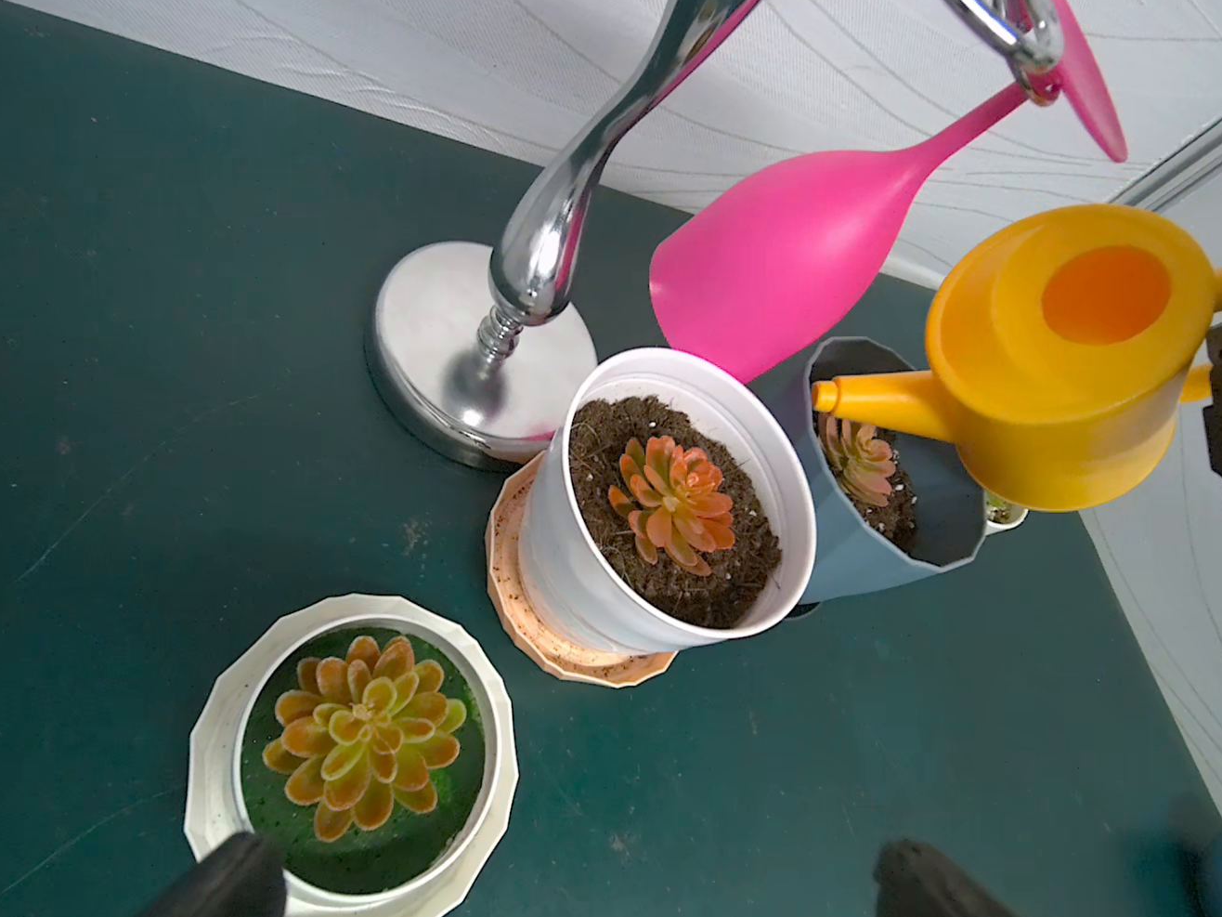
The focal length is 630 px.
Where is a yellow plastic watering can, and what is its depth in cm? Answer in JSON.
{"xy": [1061, 365], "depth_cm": 24.3}
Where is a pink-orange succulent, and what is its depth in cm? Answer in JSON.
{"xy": [859, 458], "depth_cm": 34.9}
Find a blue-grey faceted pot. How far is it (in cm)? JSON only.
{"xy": [854, 568], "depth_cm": 32.6}
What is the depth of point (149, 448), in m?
0.295
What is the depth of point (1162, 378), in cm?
22.6
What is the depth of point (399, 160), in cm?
43.6
